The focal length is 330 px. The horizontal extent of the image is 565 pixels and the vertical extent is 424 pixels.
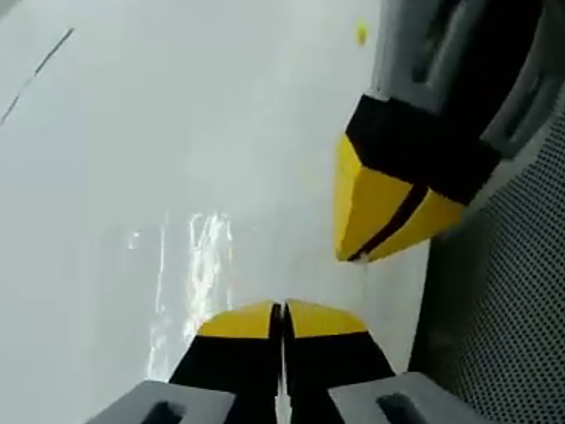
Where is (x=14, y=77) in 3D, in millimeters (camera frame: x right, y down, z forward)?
(-491, -216, 403)

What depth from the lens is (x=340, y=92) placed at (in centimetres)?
28.0

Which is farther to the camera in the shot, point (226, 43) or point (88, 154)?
point (226, 43)

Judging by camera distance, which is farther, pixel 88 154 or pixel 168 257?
pixel 88 154

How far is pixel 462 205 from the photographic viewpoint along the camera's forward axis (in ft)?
0.372

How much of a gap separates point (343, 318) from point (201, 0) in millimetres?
460

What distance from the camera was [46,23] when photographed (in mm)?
475

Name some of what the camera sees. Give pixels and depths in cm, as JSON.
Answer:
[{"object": "white table", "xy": [79, 166], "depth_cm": 28.8}, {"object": "resealable bag", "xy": [191, 255], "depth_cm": 23.7}]

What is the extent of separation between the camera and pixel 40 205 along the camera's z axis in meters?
0.275

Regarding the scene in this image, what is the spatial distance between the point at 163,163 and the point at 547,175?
0.295m

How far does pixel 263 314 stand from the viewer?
0.101m

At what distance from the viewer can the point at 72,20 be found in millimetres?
447

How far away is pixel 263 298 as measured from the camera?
0.218 meters

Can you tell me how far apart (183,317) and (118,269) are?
70 mm

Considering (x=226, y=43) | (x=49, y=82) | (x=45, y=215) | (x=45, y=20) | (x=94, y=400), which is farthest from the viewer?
(x=45, y=20)

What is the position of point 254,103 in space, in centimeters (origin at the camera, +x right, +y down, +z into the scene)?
(-2.6, -9.9, 28.7)

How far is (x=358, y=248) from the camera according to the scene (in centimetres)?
12.7

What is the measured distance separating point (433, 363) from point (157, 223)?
23.0 cm
